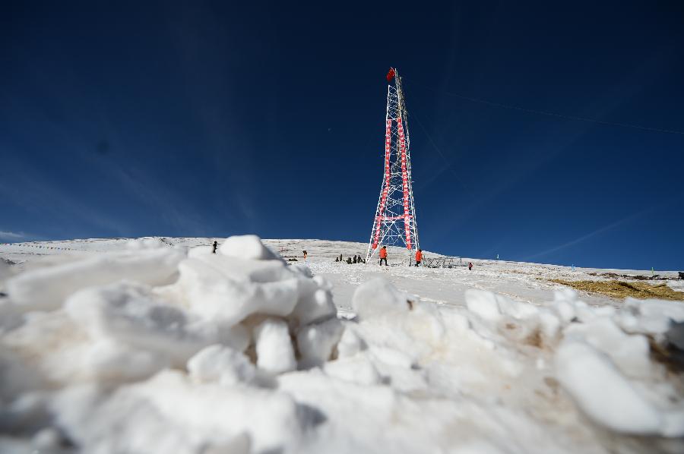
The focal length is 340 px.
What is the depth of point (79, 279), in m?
0.476
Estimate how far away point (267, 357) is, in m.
0.483
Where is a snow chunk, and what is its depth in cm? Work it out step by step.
Location: (91, 275)
Edges: (9, 292), (184, 256)
Size in the image = sqrt((184 - 9)^2 + (292 - 256)^2) = 179 px
Physical size ≈ 25.0 cm
Distance = focal length * physical size / size in the image = 340 * 25.0 / 179 = 47.5 cm
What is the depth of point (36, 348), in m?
0.406
